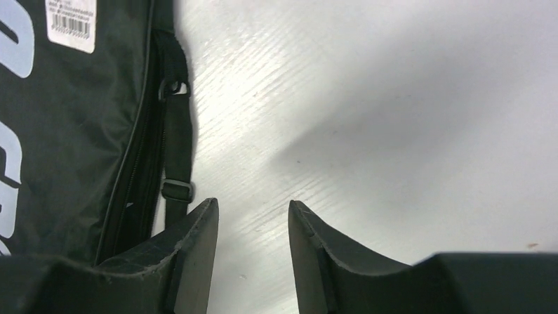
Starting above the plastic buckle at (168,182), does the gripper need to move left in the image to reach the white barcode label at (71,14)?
Yes.

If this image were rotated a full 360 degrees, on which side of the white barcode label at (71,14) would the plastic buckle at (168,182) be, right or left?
Right.

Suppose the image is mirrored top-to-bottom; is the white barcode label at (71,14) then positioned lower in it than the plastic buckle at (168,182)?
Yes.

